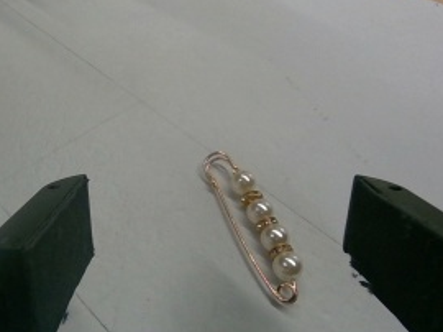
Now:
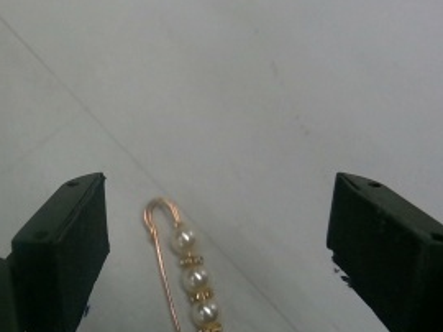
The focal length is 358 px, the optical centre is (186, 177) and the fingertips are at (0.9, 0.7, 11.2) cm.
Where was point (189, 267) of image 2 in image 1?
[252, 201]
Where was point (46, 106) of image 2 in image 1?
[106, 99]
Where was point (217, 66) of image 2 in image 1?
[244, 77]
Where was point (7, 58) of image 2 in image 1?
[71, 70]
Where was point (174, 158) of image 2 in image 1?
[222, 131]
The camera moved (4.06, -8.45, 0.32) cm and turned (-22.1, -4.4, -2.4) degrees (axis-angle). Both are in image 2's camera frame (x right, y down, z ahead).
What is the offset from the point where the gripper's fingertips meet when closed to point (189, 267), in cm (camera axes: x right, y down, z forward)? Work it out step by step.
Same point in image 1: (252, 201)
Lens distortion: small
Corrected for the turn = (252, 201) rotated by (22.1, 4.4, 2.4) degrees = (287, 62)
Disparity in y = 62 − 267 = -205 px
Pixels from centre = 62 − 177 = -115 px
Depth = (focal length × move down − pixels from centre × move ahead) ÷ disparity = (358 × (-8.45) − (-115) × 0.32) ÷ (-205) = (-3025.1 − (-36.8)) ÷ (-205) = -2988.3 ÷ (-205) = 14.6 cm
Right of the camera = (x − centre x) × depth ÷ focal length = (189 − 186) × 14.6 ÷ 358 = 0.1 cm
Down from the camera = (y − centre y) × depth ÷ focal length = (267 − 177) × 14.6 ÷ 358 = 3.7 cm
From the fingertips = (right, down, depth) − fingertips = (0.1, 3.7, 14.6) − (0.9, 0.7, 11.2) = (-0.8, 3.0, 3.4) cm
If I closed now, would that point be between the fingertips? no
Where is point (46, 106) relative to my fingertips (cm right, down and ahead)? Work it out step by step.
Same point in image 1: (106, 99)
Lens distortion: small
Corrected for the turn = (106, 99) rotated by (22.1, 4.4, 2.4) degrees = (130, -69)
Disparity in y = -69 − 106 = -175 px
Pixels from centre = -69 − 177 = -246 px
Depth = (focal length × move down − pixels from centre × move ahead) ÷ disparity = (358 × (-8.45) − (-246) × 0.32) ÷ (-175) = (-3025.1 − (-78.72)) ÷ (-175) = -2946.38 ÷ (-175) = 16.8 cm
Right of the camera = (x − centre x) × depth ÷ focal length = (46 − 186) × 16.8 ÷ 358 = -6.6 cm
Down from the camera = (y − centre y) × depth ÷ focal length = (106 − 177) × 16.8 ÷ 358 = -3.3 cm
From the fingertips = (right, down, depth) − fingertips = (-6.6, -3.3, 16.8) − (0.9, 0.7, 11.2) = (-7.5, -4.0, 5.6) cm
If I closed now, would that point be between the fingertips? no
